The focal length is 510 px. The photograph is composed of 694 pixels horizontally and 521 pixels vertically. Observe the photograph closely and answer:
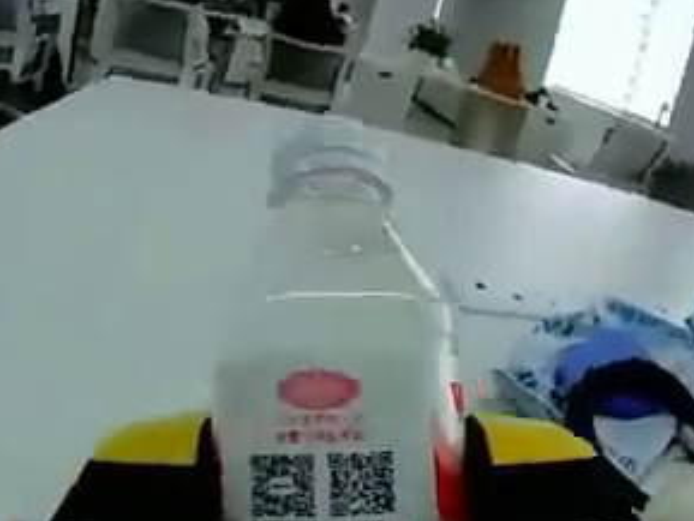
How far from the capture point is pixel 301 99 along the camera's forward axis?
8.512 ft

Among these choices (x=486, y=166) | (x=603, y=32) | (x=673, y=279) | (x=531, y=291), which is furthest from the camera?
(x=603, y=32)

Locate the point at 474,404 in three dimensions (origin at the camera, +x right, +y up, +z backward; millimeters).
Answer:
(70, -82, -274)

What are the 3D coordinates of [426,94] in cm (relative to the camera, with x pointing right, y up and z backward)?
(52.6, 108.7, -324.0)

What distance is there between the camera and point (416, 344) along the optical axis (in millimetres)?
100

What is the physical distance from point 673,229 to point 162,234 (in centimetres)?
86.8

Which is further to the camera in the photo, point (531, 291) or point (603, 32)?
point (603, 32)

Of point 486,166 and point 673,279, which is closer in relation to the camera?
point 673,279

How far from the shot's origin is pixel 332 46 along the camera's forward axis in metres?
2.569

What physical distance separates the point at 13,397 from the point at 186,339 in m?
0.102

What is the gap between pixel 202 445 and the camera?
0.096 metres

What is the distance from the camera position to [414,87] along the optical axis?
10.133 ft

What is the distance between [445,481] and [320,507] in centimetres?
2.4

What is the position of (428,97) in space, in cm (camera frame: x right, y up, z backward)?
(54.4, 107.6, -325.7)

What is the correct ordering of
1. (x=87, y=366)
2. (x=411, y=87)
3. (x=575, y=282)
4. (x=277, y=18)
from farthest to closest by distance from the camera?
(x=411, y=87)
(x=277, y=18)
(x=575, y=282)
(x=87, y=366)

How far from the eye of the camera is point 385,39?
516.0 cm

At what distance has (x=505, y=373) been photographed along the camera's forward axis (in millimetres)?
276

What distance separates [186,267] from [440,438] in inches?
10.67

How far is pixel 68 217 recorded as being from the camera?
1.134 feet

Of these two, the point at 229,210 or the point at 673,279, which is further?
the point at 673,279

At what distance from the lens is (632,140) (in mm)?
2384

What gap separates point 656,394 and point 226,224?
343 millimetres

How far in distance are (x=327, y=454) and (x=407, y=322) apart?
3.1 centimetres
